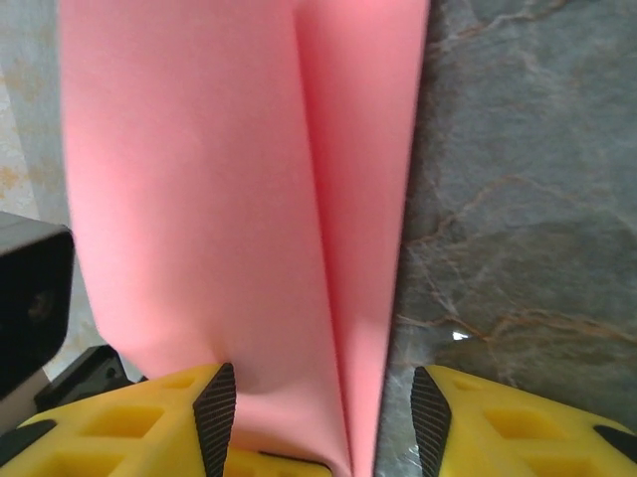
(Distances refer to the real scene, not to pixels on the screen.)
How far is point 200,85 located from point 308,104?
26 mm

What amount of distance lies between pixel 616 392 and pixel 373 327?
0.047 metres

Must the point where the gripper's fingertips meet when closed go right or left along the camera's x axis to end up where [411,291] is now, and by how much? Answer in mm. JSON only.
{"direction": "right", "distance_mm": 21}

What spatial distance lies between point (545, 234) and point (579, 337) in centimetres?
1.9

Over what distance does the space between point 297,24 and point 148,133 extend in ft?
0.149

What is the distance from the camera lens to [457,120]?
7.6 cm

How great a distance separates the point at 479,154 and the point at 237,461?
0.347 ft

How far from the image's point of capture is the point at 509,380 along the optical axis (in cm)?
8.0

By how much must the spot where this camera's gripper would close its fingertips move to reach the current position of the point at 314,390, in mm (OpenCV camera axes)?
(-3, 5, 7)

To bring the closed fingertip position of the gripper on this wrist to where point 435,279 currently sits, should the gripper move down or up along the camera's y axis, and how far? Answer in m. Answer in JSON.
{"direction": "up", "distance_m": 0.025}

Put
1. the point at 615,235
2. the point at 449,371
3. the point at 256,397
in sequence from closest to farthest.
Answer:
the point at 615,235
the point at 449,371
the point at 256,397

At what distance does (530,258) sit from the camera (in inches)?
2.81

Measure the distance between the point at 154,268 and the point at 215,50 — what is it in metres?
0.057

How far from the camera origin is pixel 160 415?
0.069m

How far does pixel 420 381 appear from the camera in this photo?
0.086 meters

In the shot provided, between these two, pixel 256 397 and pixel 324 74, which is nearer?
pixel 324 74

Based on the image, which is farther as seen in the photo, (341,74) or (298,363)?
(298,363)

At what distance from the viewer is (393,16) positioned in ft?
0.247

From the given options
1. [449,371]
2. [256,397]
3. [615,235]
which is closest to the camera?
[615,235]

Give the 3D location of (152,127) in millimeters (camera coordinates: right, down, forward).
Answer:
(-42, -26, 95)

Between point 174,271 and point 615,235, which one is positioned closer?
point 615,235

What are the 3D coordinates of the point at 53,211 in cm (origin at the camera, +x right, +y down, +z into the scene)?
(-32.3, -2.9, 46.3)

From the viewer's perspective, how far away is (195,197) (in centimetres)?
9.4

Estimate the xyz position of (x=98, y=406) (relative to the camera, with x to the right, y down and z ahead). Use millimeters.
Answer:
(-40, 31, 68)

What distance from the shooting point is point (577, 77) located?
0.199 feet

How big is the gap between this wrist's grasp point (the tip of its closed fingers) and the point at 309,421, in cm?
1.8

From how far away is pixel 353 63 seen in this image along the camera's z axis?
7.5cm
